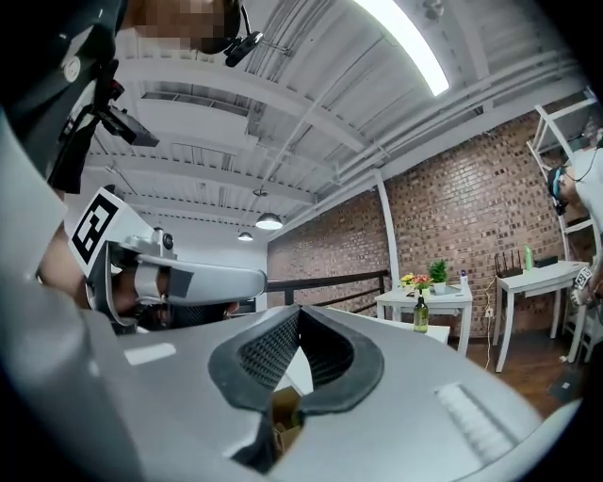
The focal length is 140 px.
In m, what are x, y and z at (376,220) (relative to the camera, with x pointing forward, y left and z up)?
(1.958, -1.137, 0.241)

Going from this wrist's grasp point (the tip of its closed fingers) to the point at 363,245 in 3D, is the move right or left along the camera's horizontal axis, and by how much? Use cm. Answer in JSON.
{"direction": "right", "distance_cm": 100.7}

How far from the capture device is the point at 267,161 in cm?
235.8

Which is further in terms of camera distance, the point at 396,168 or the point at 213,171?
the point at 213,171

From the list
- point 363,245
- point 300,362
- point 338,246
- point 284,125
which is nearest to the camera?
point 300,362

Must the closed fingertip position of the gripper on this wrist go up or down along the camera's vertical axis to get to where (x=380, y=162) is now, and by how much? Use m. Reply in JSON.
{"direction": "up", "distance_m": 1.187}

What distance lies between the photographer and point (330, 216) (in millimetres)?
2780

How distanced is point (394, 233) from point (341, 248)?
98.3cm

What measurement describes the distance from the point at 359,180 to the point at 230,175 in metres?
2.351

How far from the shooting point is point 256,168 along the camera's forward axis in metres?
2.510

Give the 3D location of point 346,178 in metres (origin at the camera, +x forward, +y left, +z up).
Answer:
(2.254, -0.790, 0.994)

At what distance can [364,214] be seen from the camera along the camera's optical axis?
7.029 feet

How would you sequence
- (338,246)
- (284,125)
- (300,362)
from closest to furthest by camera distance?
(300,362) < (284,125) < (338,246)

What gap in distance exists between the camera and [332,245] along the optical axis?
2.704 metres

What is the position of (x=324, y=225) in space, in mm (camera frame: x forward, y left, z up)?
(2912, -516, 239)

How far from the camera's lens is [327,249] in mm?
2806

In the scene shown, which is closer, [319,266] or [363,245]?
[363,245]

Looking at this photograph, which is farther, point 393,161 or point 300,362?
point 393,161

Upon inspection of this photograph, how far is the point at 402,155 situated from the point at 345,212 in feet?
4.224

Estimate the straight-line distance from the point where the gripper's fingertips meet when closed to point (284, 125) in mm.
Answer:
2217

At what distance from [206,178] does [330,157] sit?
2.249 meters

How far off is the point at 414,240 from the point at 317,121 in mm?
1837

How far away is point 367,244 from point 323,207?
1.279 m

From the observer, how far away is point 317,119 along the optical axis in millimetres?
1366

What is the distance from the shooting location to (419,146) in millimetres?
1353

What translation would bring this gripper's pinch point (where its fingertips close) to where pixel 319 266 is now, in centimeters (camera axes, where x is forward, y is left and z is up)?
(285.7, -43.6, -58.1)

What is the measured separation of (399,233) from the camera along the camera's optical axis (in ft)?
5.422
